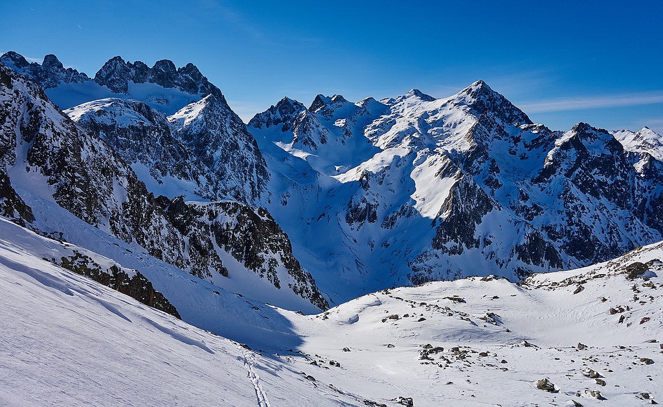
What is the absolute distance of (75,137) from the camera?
49.4 metres

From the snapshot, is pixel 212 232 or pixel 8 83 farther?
pixel 212 232

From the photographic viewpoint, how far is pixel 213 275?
63656 mm

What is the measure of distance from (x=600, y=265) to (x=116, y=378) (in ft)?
183

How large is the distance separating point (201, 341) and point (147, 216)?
48.7 m

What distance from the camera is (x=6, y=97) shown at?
47.0 meters

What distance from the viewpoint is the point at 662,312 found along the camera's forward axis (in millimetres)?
24781

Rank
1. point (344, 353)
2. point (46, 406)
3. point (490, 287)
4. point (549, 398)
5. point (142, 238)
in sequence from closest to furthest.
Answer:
1. point (46, 406)
2. point (549, 398)
3. point (344, 353)
4. point (490, 287)
5. point (142, 238)

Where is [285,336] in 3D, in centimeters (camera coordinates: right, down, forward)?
(-409, 1186, 3216)

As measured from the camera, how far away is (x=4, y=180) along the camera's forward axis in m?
28.2

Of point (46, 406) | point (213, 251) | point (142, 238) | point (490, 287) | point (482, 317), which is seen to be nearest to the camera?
point (46, 406)

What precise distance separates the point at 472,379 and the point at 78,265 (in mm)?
21635

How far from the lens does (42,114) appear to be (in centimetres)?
4803

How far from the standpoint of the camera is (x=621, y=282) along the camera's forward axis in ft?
104

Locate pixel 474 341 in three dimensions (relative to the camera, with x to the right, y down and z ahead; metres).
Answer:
(11.00, 10.55, 27.53)

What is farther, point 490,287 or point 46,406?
point 490,287

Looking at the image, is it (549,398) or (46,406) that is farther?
(549,398)

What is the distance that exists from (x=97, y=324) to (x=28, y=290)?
1.89 metres

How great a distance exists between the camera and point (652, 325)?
2392 centimetres

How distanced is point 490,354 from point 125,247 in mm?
32200

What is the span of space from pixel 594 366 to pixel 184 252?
188 feet

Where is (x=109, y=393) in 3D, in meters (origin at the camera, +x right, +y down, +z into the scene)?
(-3.49, 2.98, 5.63)

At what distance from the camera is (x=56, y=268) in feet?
45.6
